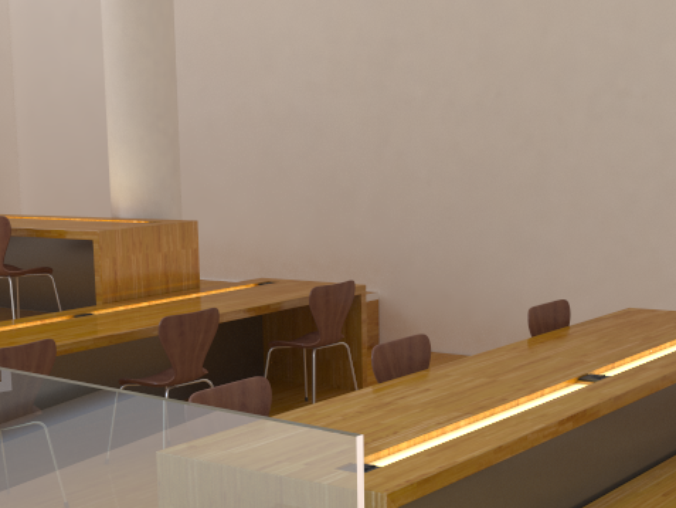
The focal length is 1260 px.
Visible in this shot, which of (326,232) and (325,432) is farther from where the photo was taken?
(326,232)

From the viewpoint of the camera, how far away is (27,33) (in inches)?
410

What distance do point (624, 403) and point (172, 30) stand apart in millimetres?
4281

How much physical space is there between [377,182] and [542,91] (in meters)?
1.33

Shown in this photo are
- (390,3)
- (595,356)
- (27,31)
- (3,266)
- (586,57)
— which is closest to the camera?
(595,356)

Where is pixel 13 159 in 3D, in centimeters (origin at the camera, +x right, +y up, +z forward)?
(-274, 79, 1059)

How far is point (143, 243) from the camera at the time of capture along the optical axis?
6.75 m

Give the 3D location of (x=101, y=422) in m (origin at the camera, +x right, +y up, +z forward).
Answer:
(-0.67, -0.47, 3.51)

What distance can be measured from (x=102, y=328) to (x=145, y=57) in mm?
2242

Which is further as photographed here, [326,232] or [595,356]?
[326,232]

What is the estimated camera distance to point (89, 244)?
759 centimetres

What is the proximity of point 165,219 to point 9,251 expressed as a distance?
4.04 feet

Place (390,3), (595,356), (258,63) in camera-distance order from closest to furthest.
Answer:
(595,356), (390,3), (258,63)

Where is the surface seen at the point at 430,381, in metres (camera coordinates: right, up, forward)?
(0.32, -0.44, 4.35)

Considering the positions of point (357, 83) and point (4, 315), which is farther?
point (357, 83)

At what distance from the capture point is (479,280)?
319 inches

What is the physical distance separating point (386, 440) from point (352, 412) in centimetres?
38

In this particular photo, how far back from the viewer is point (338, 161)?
867cm

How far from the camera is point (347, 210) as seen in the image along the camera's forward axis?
866 cm

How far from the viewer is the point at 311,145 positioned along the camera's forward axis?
879 cm

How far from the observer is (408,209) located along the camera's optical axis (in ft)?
27.4

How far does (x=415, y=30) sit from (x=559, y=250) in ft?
5.61

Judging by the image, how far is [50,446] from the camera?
3.68m
